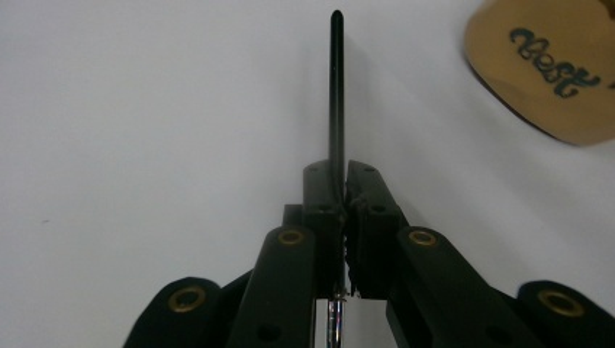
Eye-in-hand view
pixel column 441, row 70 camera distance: 15.2 centimeters
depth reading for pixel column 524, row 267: 12.1 centimeters
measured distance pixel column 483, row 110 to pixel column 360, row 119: 5.6 centimeters
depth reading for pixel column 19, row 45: 17.1 centimeters
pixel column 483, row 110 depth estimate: 14.3 centimeters
